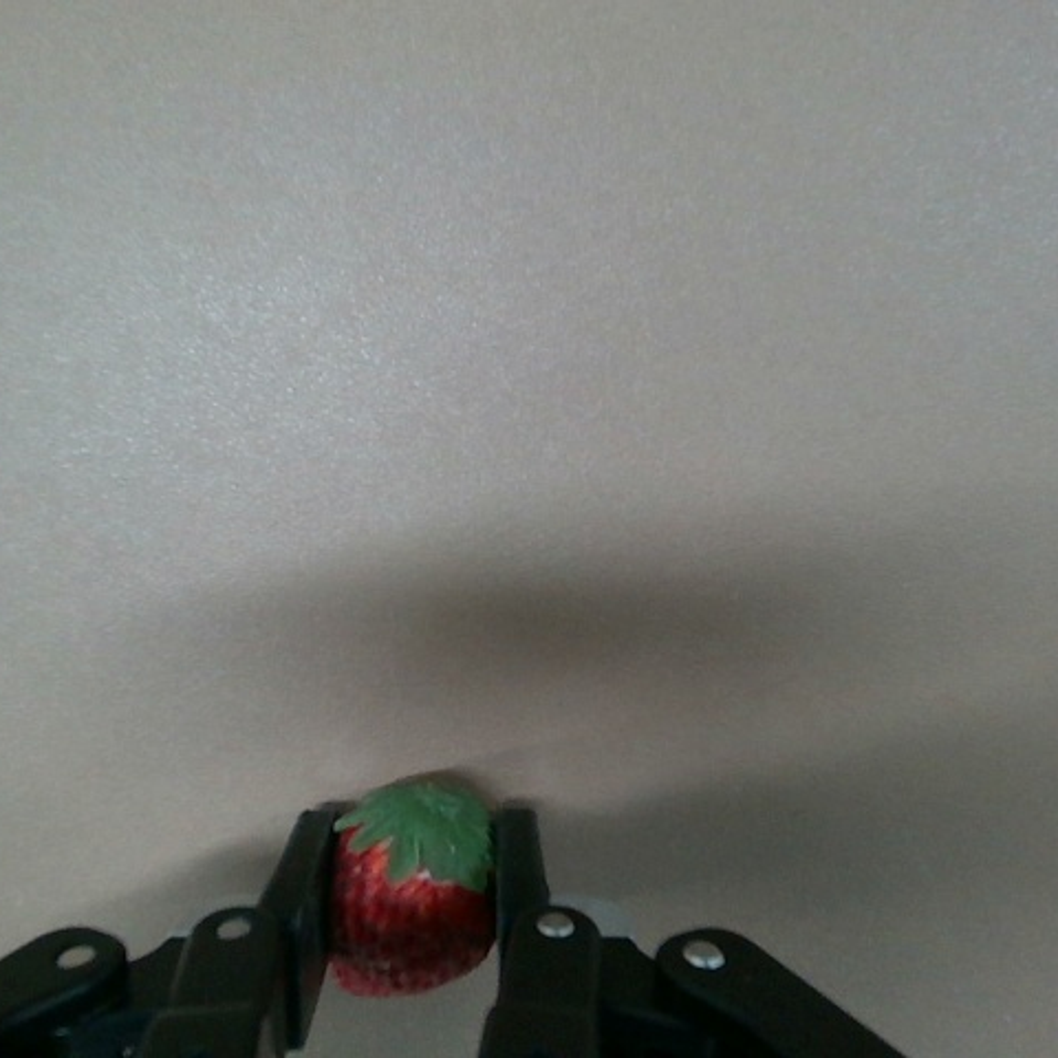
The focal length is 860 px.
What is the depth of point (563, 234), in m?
0.151
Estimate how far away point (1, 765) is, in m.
0.156
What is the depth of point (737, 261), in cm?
15.1
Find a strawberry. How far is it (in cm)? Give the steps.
Pixel: (411, 909)
Edge pixels: (413, 779), (413, 990)
Apparent size = 990 − 779 = 211 px
Real size ≈ 3.4 cm
Depth = focal length × real size ÷ apparent size = 860 × 3.4 ÷ 211 = 13.9 cm
